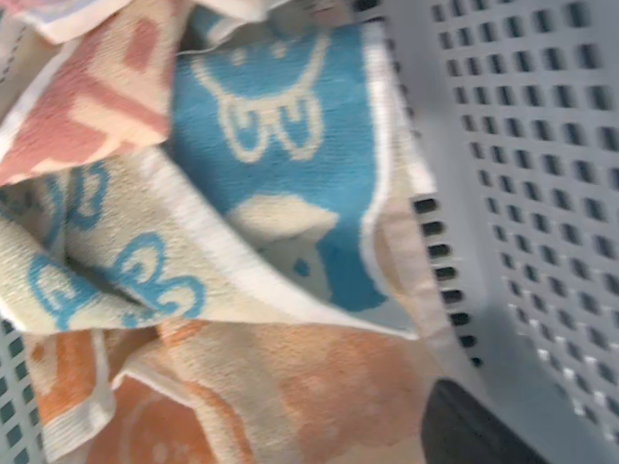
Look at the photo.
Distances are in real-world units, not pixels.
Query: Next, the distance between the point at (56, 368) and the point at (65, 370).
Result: 0.6 cm
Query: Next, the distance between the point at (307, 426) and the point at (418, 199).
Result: 9.6 cm
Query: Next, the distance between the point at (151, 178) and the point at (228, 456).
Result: 10.3 cm
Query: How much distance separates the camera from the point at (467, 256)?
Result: 25.4 cm
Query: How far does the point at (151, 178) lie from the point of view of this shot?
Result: 20.4 cm
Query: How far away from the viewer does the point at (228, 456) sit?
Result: 22.4 cm
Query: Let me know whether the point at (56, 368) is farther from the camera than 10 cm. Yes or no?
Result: Yes
